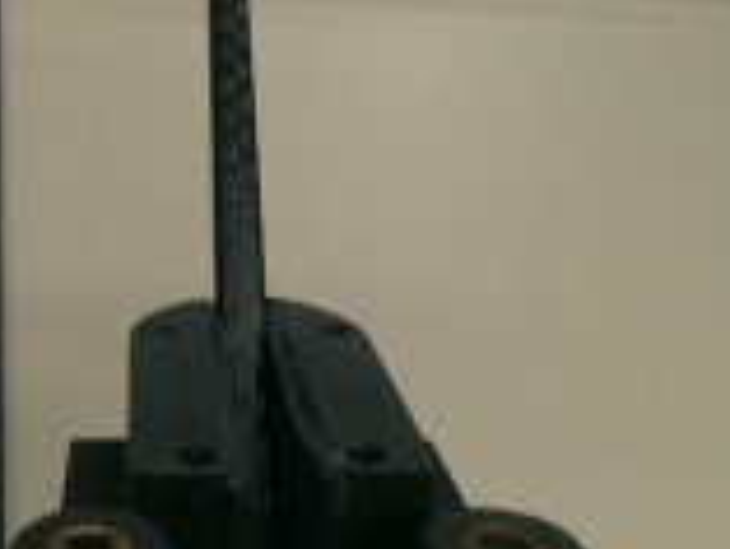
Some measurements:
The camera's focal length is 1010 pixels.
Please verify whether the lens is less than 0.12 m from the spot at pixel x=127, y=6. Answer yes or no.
no
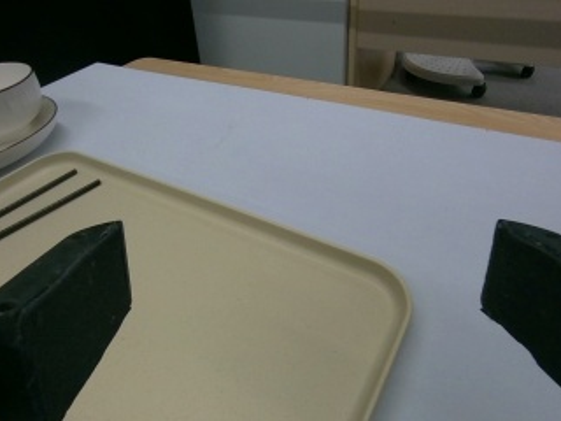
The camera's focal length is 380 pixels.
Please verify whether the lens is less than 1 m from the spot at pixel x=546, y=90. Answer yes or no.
no
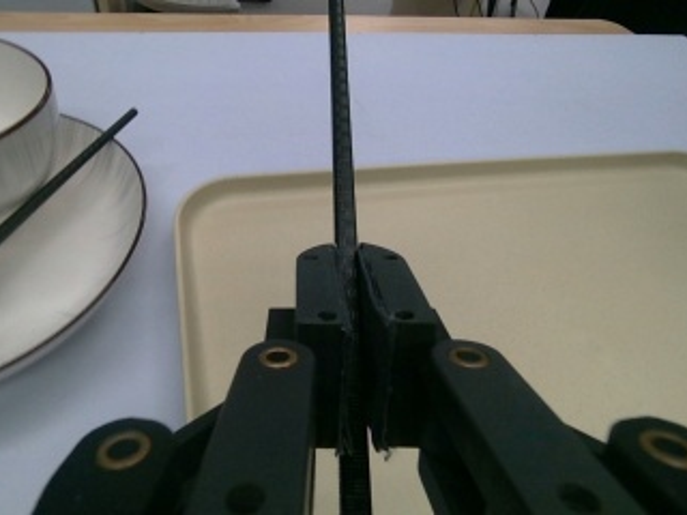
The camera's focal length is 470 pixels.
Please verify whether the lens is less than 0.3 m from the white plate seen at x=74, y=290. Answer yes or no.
yes
